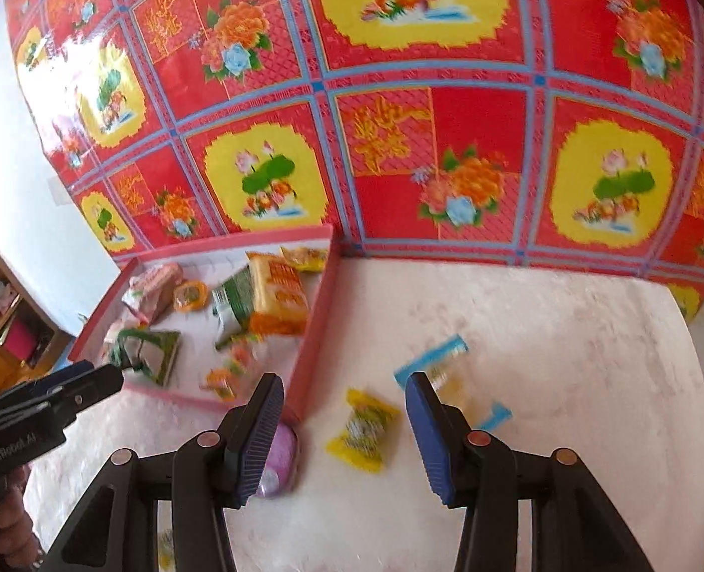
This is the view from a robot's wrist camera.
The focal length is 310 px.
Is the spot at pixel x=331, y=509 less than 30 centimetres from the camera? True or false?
True.
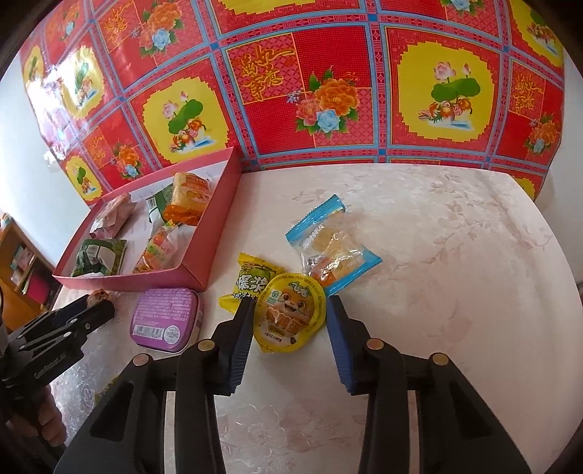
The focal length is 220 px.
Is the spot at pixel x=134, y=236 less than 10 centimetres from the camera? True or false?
False.
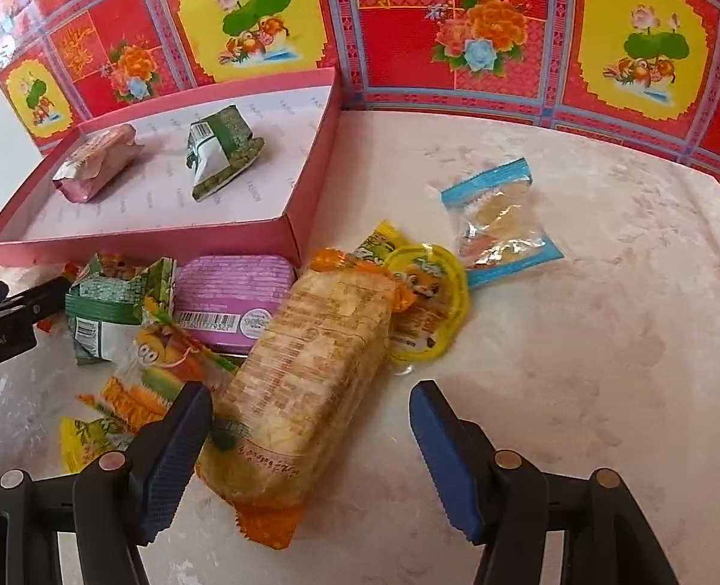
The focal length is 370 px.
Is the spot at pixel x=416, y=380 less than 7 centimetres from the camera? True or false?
False.
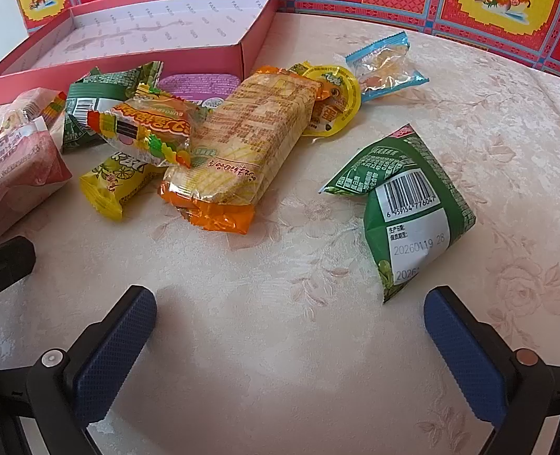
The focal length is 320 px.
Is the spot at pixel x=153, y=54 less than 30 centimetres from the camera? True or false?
True.
